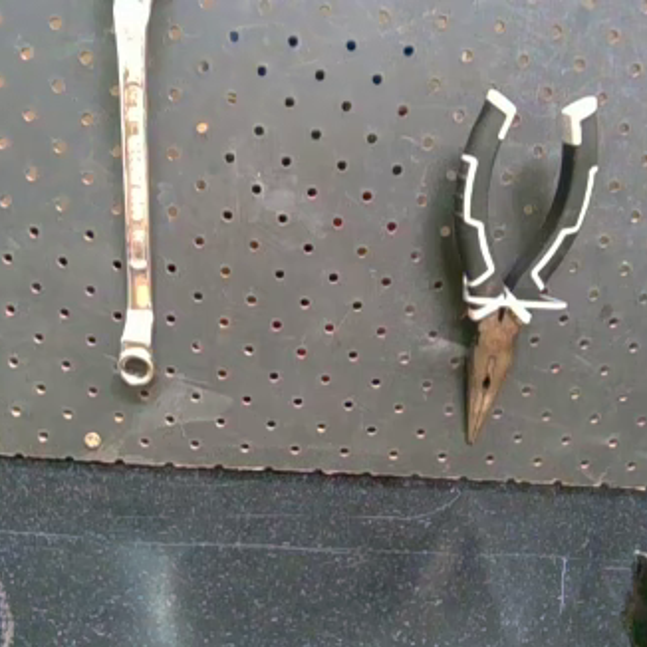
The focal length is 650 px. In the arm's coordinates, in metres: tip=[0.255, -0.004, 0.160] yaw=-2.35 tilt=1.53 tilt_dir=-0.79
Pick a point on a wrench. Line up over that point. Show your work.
Wrench: at (131, 118)
Where the gripper would land: below the picture
Error right in the picture ≈ -0.091 m
Error up in the picture ≈ 0.220 m
Picture right, in the arm's axes = (cos(yaw), sin(yaw)) = (cos(-2.35), sin(-2.35)) = (-0.703, -0.711)
Picture up, in the arm's axes = (-sin(yaw), cos(yaw)) = (0.711, -0.703)
Move = error right × picture right + error up × picture up = -0.091 × (-0.703, -0.711) + 0.220 × (0.711, -0.703) = (0.220, -0.090) m
Goal = tip + move = (0.255, -0.004) + (0.220, -0.090) = (0.475, -0.094) m
Distance to move = √(0.220² + (-0.090)²) = 0.238 m
Lined up already (within 0.02 m)? 0.238 ≥ 0.02, so no
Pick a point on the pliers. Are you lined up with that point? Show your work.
Pliers: at (503, 300)
Where the gripper would land: below the picture
Error right in the picture ≈ 0.079 m
Error up in the picture ≈ 0.199 m
Picture right, in the arm's axes = (cos(yaw), sin(yaw)) = (cos(-2.35), sin(-2.35)) = (-0.703, -0.711)
Picture up, in the arm's axes = (-sin(yaw), cos(yaw)) = (0.711, -0.703)
Move = error right × picture right + error up × picture up = 0.079 × (-0.703, -0.711) + 0.199 × (0.711, -0.703) = (0.086, -0.196) m
Goal = tip + move = (0.255, -0.004) + (0.086, -0.196) = (0.341, -0.200) m
Distance to move = √(0.086² + (-0.196)²) = 0.214 m
Lined up (within 0.02 m)? 0.214 ≥ 0.02, so no
